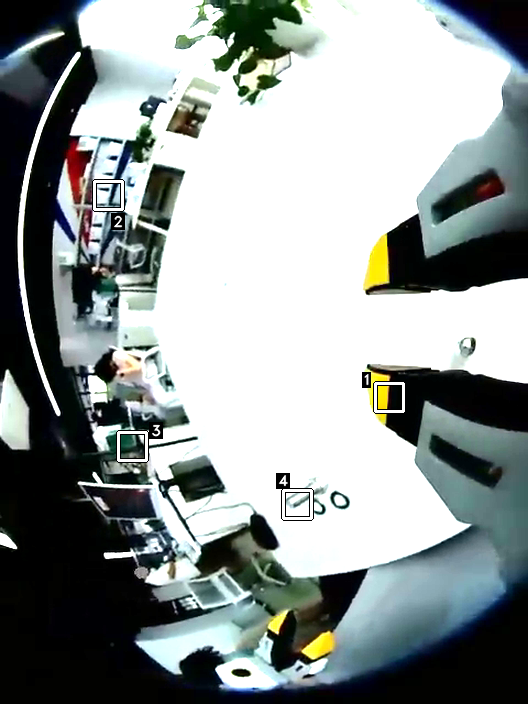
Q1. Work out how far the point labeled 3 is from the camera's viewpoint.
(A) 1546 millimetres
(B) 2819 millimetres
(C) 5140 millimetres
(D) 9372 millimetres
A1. (A) 1546 millimetres

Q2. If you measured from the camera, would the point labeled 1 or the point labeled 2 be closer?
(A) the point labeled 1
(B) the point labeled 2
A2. (A) the point labeled 1

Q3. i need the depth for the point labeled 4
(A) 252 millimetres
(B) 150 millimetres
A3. (A) 252 millimetres

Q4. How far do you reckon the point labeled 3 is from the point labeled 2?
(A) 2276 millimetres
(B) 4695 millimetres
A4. (B) 4695 millimetres

